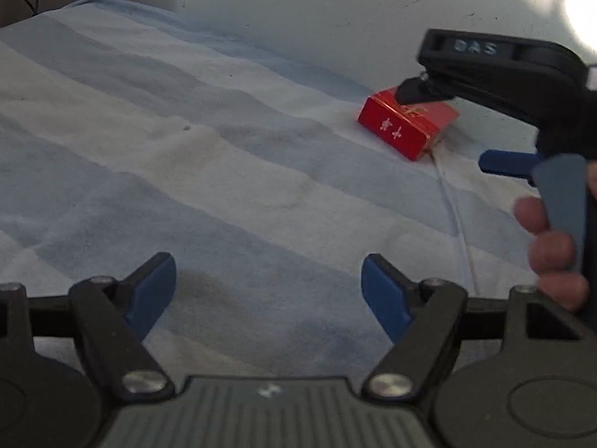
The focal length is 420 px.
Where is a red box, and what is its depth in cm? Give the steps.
Location: (412, 128)
Endpoints: (375, 93), (438, 139)
Apparent span = √((438 − 375)² + (139 − 93)²) = 78 px
Real span ≈ 5.8 cm
Distance from the camera = focal length × real span / apparent span = 420 × 5.8 / 78 = 31.2 cm
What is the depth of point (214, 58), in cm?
33.3
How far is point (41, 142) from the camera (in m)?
0.20
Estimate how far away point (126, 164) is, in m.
0.20
